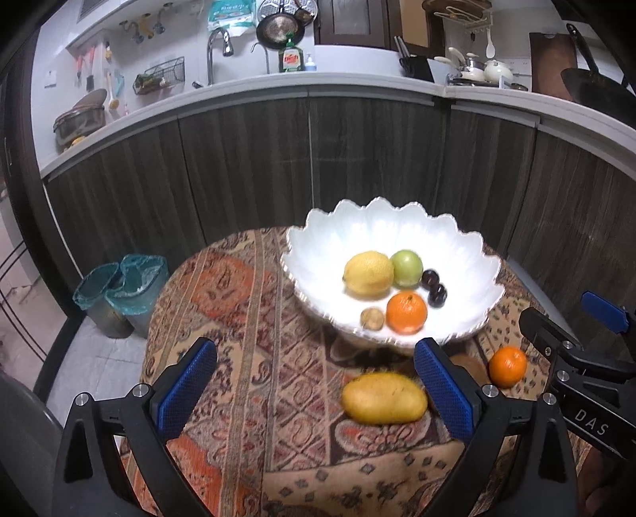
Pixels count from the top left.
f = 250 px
Say how far the point at x=153, y=236 is from the point at x=334, y=274. (in cm) -> 79.5
What's the as-the-crow-flies distance from the point at x=375, y=191 to the point at x=365, y=68, in cm? -> 74.1
Does the camera see the point at x=223, y=385 at a greater distance than the point at x=284, y=91? Reply YES or NO. -> NO
For this image, determine the depth of the point at x=365, y=68. (in cm) -> 88.1
